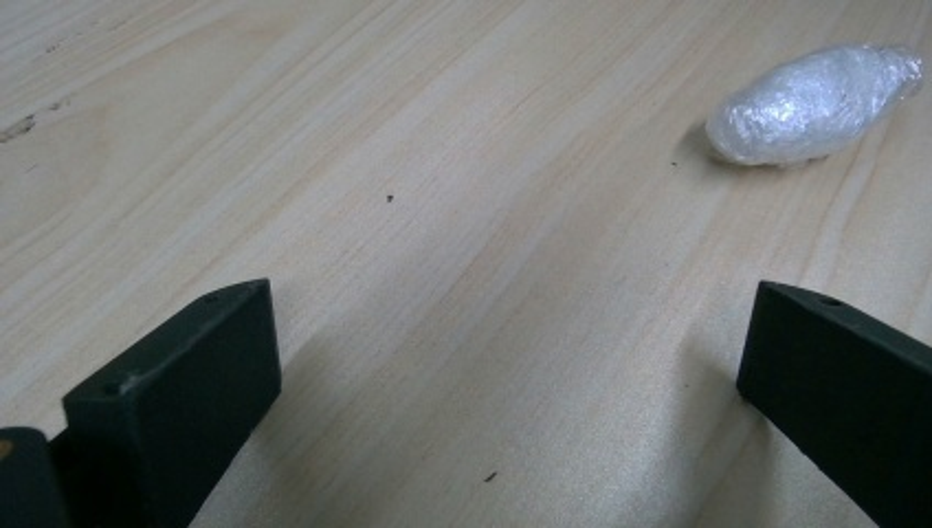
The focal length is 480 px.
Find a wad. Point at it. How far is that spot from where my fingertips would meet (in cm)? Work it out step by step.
Where the fingertips would meet: at (506, 296), depth ≈ 11.4 cm
Wad: at (812, 102), depth ≈ 11.0 cm
Forward = object depth - fingertip depth = 11.0 - 11.4 = -0.4 cm
Right of the fingertips ≈ 7.1 cm
Down from the fingertips ≈ -4.5 cm
Straight-line distance = sqrt(forward^2 + right^2 + down^2) = sqrt((-0.4)^2 + 7.1^2 + (-4.5)^2) = 8.4 cm
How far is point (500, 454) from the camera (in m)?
0.09
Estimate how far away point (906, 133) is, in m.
0.13
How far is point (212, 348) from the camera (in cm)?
6.5
